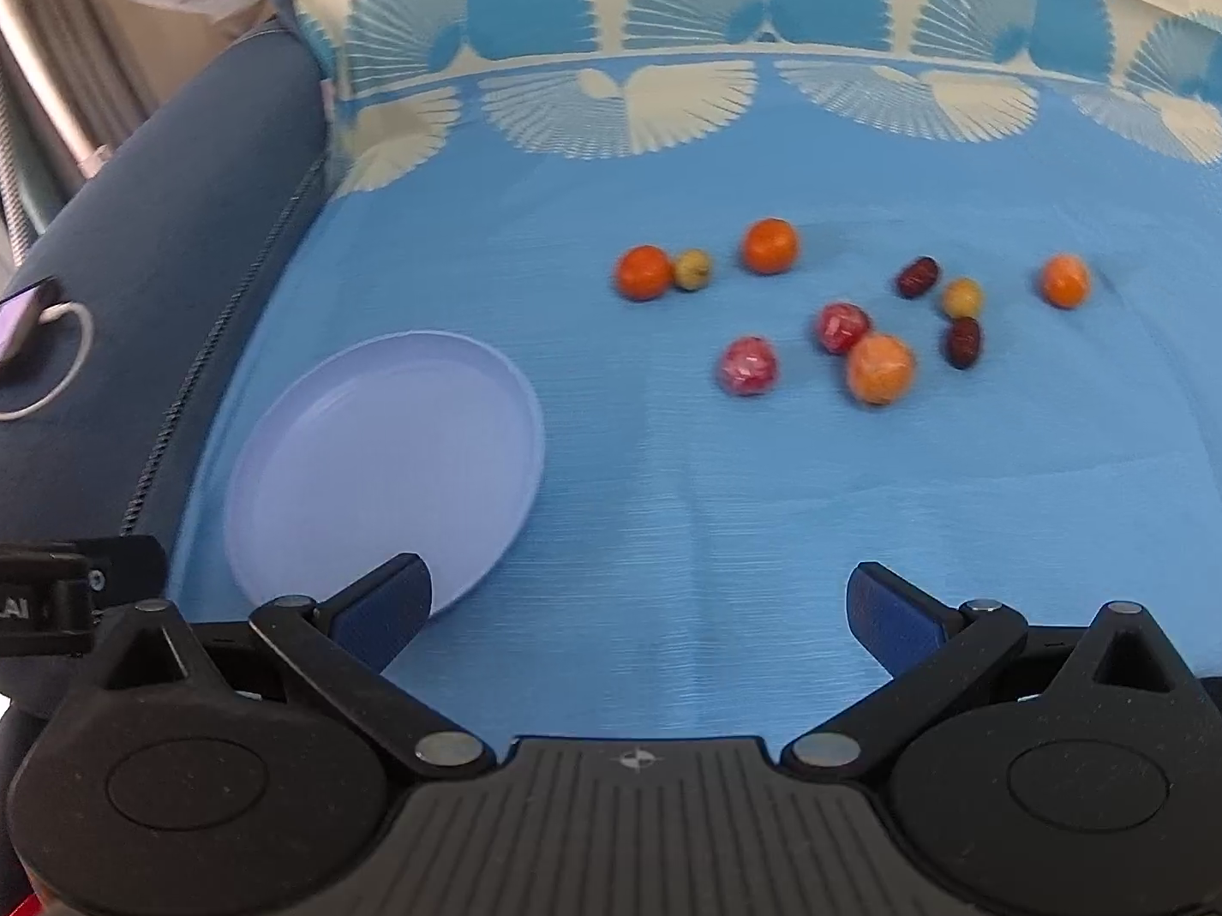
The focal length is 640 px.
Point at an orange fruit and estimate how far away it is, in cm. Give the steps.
Location: (771, 247)
Endpoints: (741, 246), (799, 246)
Size in the image = 799 - 741 = 58 px
Physical size ≈ 3.9 cm
Distance from the camera = focal length * physical size / size in the image = 640 * 3.9 / 58 = 43.0 cm
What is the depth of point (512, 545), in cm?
32.4
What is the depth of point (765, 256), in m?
0.409
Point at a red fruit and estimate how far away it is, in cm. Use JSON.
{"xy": [842, 324], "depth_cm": 36.1}
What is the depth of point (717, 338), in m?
0.394
